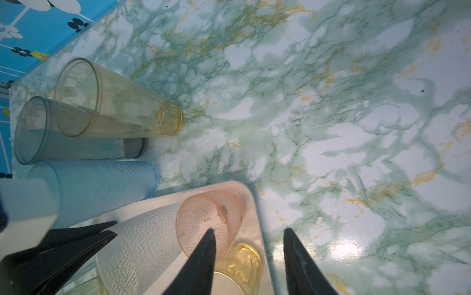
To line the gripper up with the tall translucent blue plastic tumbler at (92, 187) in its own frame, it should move 0.20m to the left and 0.06m down.
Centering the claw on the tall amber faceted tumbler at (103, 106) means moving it 0.16m to the left and 0.04m up.
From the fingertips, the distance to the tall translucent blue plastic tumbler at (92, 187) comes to 0.24m.
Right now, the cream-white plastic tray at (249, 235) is 0.18m from the gripper tips.
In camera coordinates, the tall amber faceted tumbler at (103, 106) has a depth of 0.18m.
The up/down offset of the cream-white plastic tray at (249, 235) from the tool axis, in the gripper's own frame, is 0.14m down.
